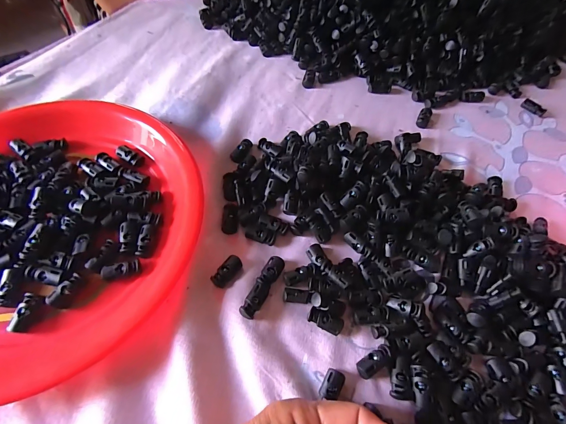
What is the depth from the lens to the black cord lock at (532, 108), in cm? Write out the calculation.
Edges: (523, 101), (544, 114)
True size across the view ~ 3.1 cm
Apparent size = sqrt((544 - 523)**2 + (114 - 101)**2) = 25 px
Focal length ~ 310 px
Distance = focal length * true size / apparent size = 310 * 3.1 / 25 = 38.4 cm
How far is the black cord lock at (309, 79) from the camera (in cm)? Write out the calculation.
Edges: (310, 69), (307, 88)
True size across the view ~ 2.5 cm
Apparent size = sqrt((310 - 307)**2 + (88 - 69)**2) = 19 px
Distance = focal length * true size / apparent size = 310 * 2.5 / 19 = 40.8 cm
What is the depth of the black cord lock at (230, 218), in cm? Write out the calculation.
Edges: (231, 203), (228, 235)
True size across the view ~ 2.9 cm
Apparent size = sqrt((231 - 228)**2 + (235 - 203)**2) = 32 px
Distance = focal length * true size / apparent size = 310 * 2.9 / 32 = 28.1 cm
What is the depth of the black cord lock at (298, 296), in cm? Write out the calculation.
Edges: (283, 294), (311, 297)
True size across the view ~ 2.3 cm
Apparent size = sqrt((311 - 283)**2 + (297 - 294)**2) = 28 px
Distance = focal length * true size / apparent size = 310 * 2.3 / 28 = 25.5 cm
